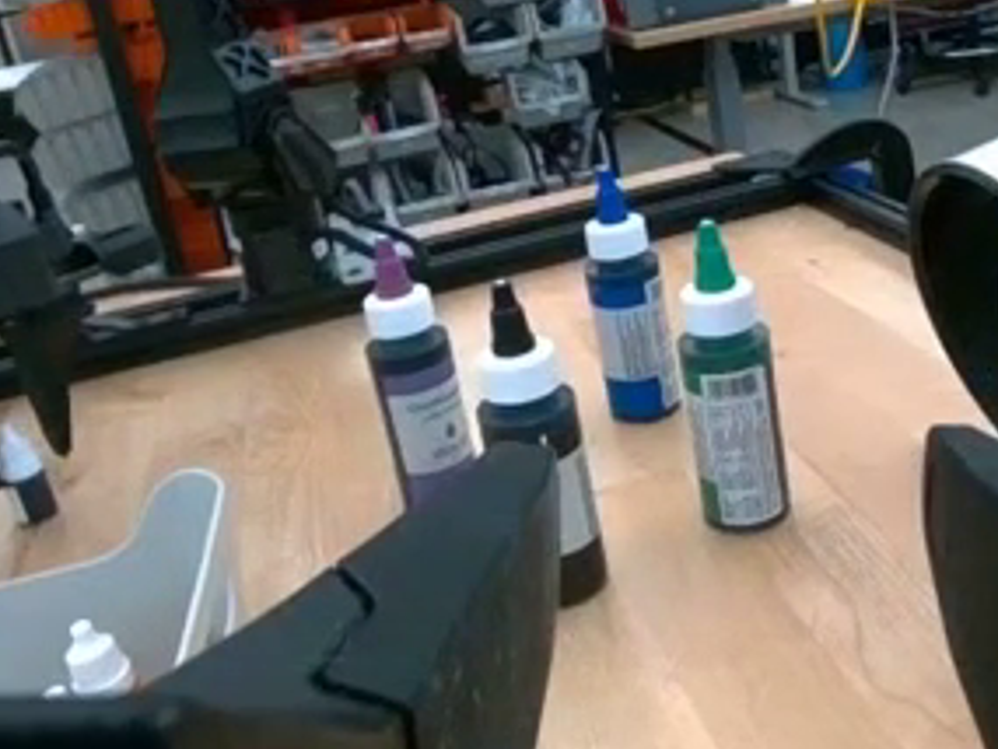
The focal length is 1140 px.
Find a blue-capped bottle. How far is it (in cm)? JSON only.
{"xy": [625, 288], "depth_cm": 51.9}
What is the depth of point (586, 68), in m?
2.521
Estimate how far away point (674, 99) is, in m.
3.189
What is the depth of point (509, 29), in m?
2.399
